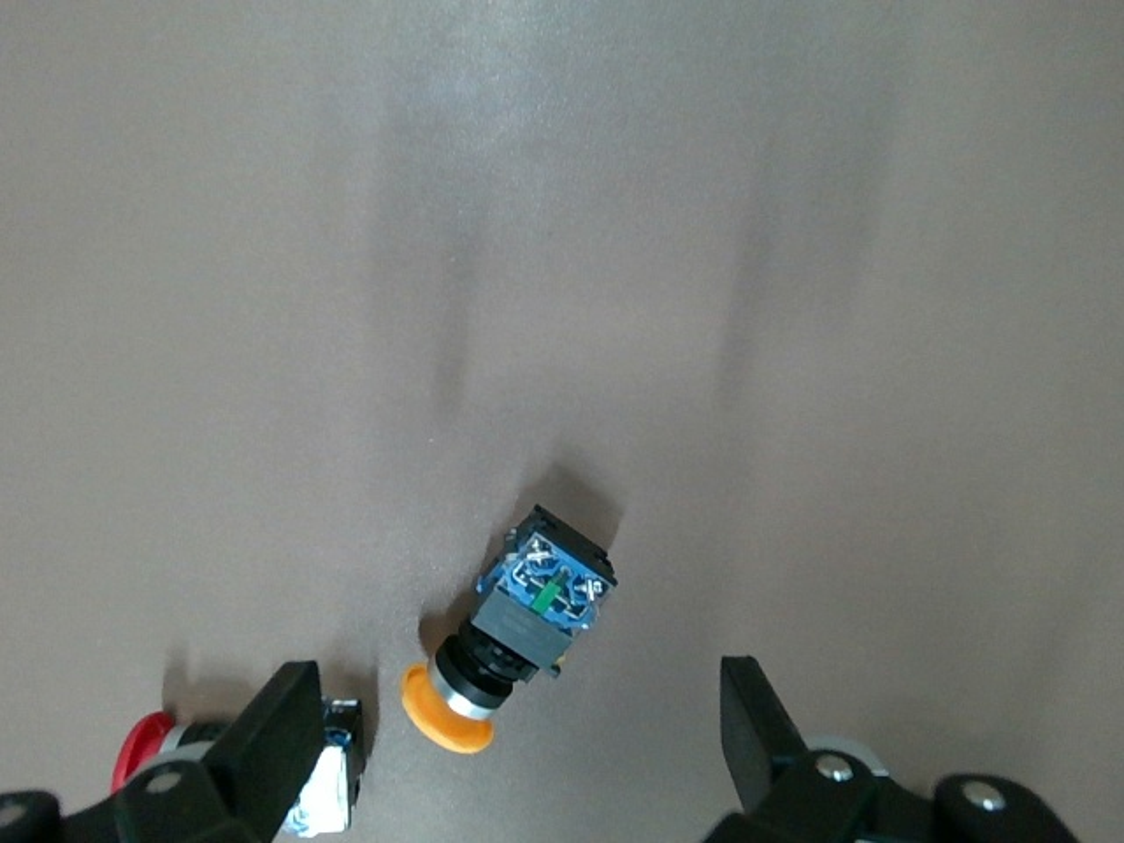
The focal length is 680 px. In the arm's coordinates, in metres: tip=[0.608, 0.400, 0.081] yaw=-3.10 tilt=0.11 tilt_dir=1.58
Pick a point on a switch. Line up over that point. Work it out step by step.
Switch: at (518, 622)
Going straight down, the gripper lands at: (531, 571)
Offset right in the picture ≈ -0.005 m
Offset up in the picture ≈ -0.017 m
Picture right, in the arm's axes = (cos(yaw), sin(yaw)) = (cos(-3.10), sin(-3.10)) = (-0.999, -0.042)
Picture up, in the arm's axes = (-sin(yaw), cos(yaw)) = (0.042, -0.999)
Move = offset right × picture right + offset up × picture up = -0.005 × (-0.999, -0.042) + (-0.017) × (0.042, -0.999) = (0.004, 0.017) m
Target = tip + move = (0.608, 0.400) + (0.004, 0.017) = (0.612, 0.417) m
Length of the move = √(0.004² + 0.017²) = 0.017 m
Lined up already (within 0.02 m)? 0.017 < 0.02, so yes
